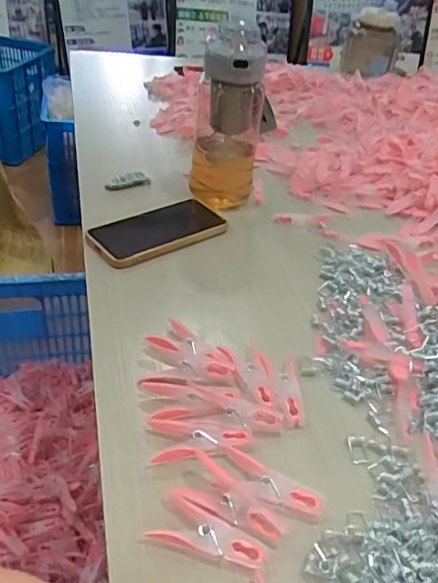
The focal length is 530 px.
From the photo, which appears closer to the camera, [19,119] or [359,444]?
[359,444]

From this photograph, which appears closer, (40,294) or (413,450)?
(413,450)

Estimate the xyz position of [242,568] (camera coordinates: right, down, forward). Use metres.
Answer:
(0.015, 0.173, 0.331)

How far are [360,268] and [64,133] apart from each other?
4.372 ft

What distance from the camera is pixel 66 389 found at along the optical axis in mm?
1123

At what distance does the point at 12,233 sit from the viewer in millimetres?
1459

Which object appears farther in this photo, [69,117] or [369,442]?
[69,117]

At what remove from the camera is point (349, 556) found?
0.341 metres

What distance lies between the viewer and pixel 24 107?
7.323 feet

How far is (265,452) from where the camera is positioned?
40.1 cm

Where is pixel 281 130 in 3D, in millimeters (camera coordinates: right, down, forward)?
(104, -270, 893)

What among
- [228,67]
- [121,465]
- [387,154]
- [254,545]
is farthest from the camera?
[387,154]

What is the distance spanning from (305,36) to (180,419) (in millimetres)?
2382

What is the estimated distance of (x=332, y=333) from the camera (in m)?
0.497

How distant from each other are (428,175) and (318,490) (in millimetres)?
526

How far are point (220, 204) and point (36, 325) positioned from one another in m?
0.608

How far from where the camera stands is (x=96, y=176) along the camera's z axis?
945 mm

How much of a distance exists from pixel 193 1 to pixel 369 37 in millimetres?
1401

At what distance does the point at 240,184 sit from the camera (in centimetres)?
68.1

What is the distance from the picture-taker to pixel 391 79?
3.732ft

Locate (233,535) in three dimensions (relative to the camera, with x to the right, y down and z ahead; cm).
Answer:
(1.0, 15.9, 34.4)

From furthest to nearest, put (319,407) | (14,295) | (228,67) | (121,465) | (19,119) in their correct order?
(19,119) > (14,295) > (228,67) > (319,407) > (121,465)

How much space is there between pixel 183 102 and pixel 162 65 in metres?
0.327
